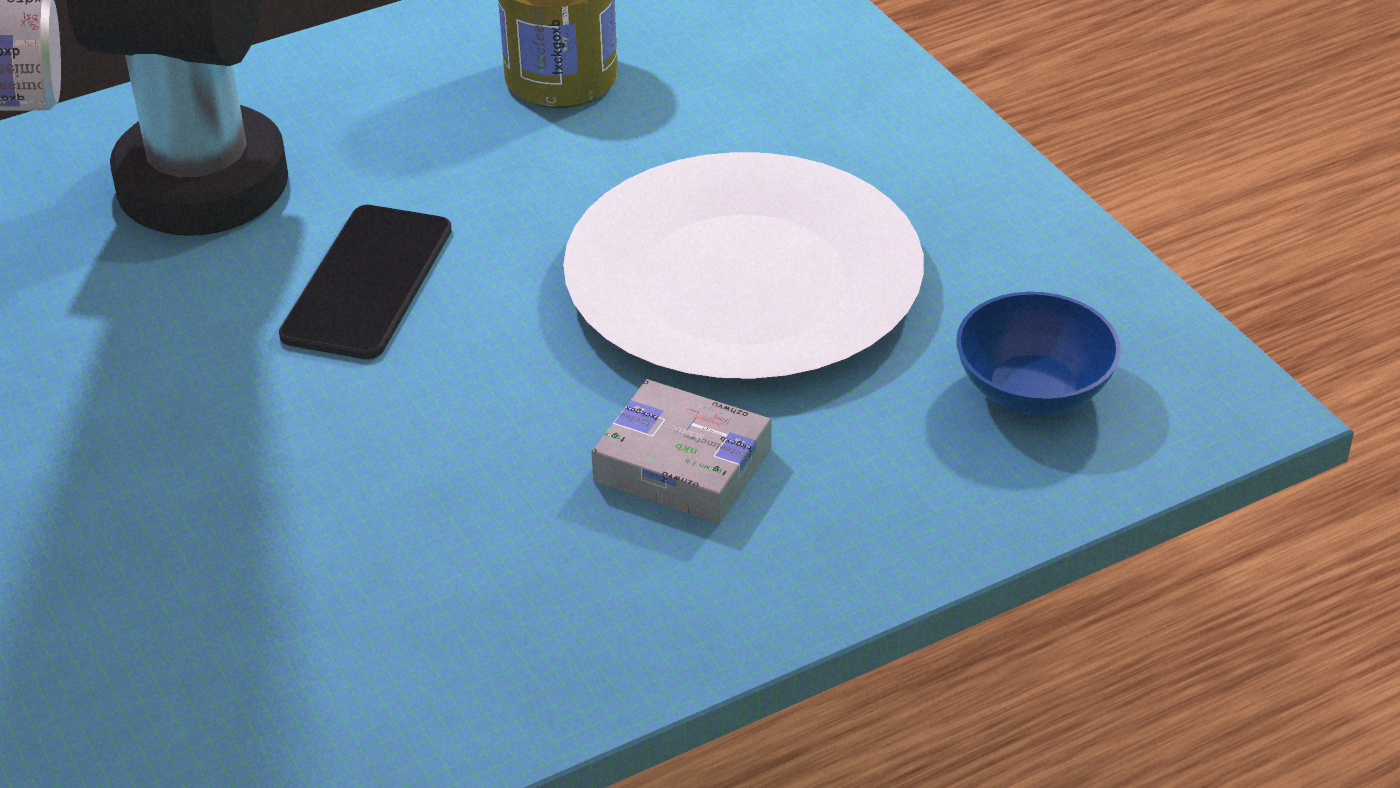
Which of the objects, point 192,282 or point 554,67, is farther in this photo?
point 554,67

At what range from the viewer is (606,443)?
4.908 feet

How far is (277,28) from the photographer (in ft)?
6.915

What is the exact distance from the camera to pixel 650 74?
1.844 meters

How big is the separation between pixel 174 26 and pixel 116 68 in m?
0.483

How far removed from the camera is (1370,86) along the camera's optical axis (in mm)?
3036

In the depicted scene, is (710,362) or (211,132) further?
(211,132)

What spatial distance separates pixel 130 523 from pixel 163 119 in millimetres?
324

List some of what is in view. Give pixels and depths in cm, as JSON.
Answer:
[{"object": "box", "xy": [682, 450], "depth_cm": 149.0}, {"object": "phone", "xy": [366, 282], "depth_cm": 164.7}]

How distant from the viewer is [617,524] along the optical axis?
4.858 feet

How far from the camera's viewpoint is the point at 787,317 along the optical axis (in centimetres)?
162.0

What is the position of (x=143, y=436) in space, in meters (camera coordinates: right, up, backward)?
(-0.360, -0.027, -1.546)

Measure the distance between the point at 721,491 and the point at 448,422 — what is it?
202 mm

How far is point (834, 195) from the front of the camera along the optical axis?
1703 millimetres

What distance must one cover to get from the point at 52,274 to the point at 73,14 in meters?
0.187

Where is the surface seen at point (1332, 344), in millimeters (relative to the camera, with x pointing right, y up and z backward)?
(705, 55, -2667)

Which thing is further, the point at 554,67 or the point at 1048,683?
the point at 1048,683

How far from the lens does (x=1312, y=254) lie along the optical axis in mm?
2786
